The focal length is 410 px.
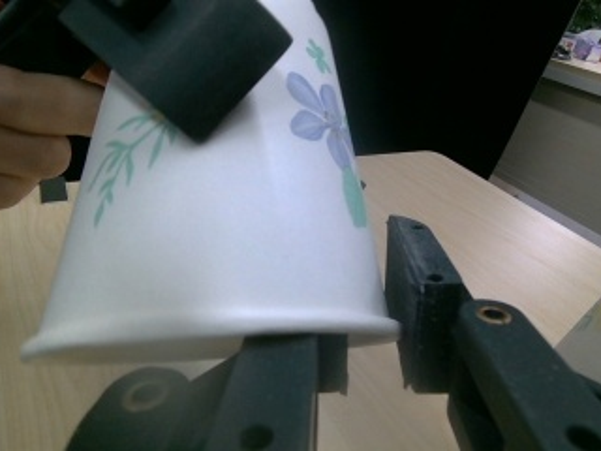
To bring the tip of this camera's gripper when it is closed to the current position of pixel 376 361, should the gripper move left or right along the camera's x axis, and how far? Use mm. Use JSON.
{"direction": "right", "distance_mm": 36}

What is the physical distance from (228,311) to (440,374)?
1.70 inches

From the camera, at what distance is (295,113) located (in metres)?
0.081

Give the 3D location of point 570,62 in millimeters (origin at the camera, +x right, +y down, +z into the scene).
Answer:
(920, -556, 1325)

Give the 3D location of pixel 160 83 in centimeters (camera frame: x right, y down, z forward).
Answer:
(-2.5, -2.6, 7.5)

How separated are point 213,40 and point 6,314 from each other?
275 mm

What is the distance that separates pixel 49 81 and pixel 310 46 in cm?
8.8

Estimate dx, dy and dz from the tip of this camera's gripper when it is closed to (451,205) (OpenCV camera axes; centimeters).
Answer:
(17.0, -3.1, 38.0)

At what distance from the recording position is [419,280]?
0.247ft

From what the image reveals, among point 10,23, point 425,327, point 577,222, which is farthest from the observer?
point 577,222

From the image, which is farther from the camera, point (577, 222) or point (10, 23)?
point (577, 222)

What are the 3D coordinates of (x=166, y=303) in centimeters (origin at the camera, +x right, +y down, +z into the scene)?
(-2.0, 1.2, 6.2)

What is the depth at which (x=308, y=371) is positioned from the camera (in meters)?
0.057

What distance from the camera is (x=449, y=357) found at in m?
0.075

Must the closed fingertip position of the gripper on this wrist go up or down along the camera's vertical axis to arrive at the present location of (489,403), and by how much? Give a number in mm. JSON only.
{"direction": "down", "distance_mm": 19}

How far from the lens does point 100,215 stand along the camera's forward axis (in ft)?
0.252

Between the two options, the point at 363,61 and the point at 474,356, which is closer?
the point at 474,356

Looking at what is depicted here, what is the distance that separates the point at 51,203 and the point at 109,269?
0.355 m

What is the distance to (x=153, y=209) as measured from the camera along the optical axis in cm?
6.8

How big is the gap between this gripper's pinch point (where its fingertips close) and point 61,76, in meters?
0.108

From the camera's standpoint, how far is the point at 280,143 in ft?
0.251

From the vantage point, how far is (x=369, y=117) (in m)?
0.943

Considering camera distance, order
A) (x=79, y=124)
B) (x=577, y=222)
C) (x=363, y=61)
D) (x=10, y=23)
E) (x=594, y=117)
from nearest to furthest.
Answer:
(x=10, y=23) < (x=79, y=124) < (x=363, y=61) < (x=594, y=117) < (x=577, y=222)

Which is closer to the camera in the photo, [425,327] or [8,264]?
[425,327]

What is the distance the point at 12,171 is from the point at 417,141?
1.010 metres

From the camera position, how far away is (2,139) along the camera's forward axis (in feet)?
0.423
